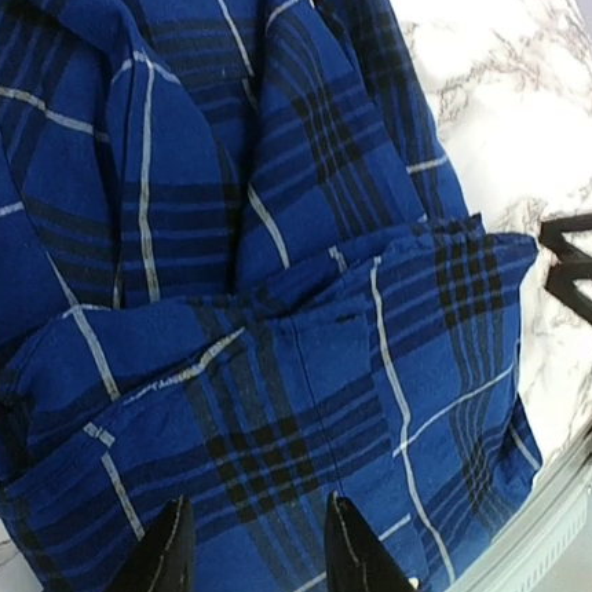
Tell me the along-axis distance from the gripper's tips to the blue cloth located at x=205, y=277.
Along the tool axis, the blue cloth located at x=205, y=277 sits beyond the tool tip by 0.097 m.
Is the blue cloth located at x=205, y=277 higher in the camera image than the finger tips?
Yes.
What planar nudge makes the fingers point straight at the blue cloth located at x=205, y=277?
Depth aside, aligning with the blue cloth located at x=205, y=277 needs a move of 0.020 m left and 0.015 m up.
